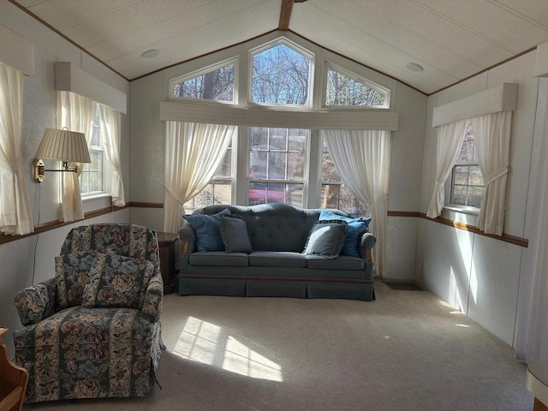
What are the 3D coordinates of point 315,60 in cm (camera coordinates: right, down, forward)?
(54, -187, 533)

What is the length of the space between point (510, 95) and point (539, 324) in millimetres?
1883

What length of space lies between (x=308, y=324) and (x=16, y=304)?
2.36 meters

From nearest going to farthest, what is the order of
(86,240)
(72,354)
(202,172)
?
(72,354), (86,240), (202,172)

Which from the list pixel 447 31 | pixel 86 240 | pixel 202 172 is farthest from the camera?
pixel 202 172

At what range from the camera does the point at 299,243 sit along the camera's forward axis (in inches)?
199

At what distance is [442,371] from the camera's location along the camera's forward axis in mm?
3010

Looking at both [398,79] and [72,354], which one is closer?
[72,354]

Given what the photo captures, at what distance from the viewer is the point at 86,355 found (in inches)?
96.5

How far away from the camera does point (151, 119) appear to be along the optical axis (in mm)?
5195

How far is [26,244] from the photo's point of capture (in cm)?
296

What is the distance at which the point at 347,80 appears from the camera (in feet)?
17.8

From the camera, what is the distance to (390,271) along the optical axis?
549 cm

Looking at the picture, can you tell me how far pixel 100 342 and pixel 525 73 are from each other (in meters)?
3.80

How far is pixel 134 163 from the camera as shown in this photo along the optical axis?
17.3 feet

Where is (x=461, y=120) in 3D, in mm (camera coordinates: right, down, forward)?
(1957, -887, 4305)

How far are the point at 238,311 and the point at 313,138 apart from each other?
98.7 inches

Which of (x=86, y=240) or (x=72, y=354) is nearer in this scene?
(x=72, y=354)

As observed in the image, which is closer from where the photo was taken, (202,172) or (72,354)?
(72,354)

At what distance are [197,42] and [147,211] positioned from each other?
85.7 inches

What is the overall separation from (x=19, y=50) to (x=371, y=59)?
3.72 m

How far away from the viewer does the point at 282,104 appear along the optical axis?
5.38 metres

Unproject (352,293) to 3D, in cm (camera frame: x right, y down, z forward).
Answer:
(87, 97, 457)
